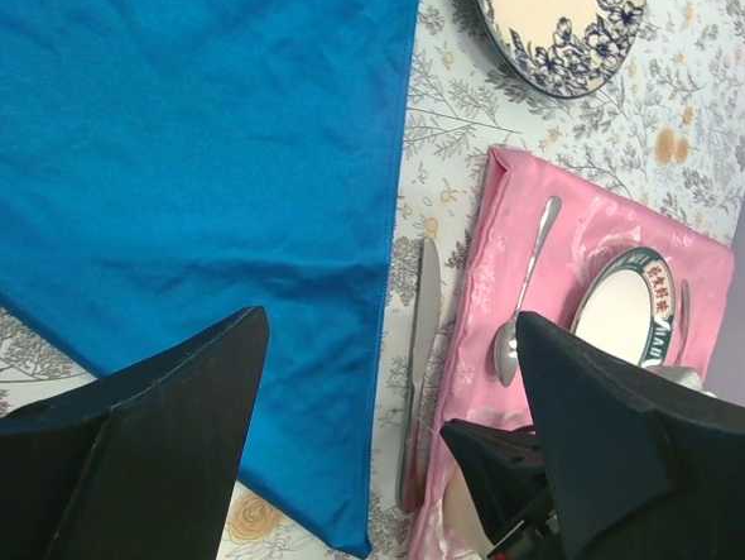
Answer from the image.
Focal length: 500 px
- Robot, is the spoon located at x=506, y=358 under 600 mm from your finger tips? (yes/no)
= yes
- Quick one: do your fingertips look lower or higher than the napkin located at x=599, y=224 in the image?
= lower
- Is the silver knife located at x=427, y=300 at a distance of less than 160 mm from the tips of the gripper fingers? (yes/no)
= no
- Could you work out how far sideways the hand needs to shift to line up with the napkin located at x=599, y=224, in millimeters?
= 196 right
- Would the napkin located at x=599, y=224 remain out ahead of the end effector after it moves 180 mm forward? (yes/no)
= yes
